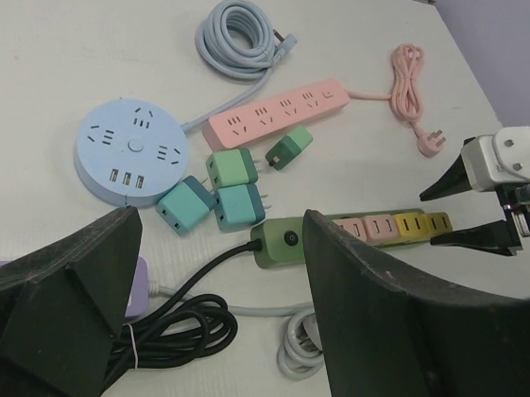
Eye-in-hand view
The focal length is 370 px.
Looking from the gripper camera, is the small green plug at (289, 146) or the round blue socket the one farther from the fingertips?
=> The small green plug.
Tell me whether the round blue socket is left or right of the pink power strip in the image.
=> Left.
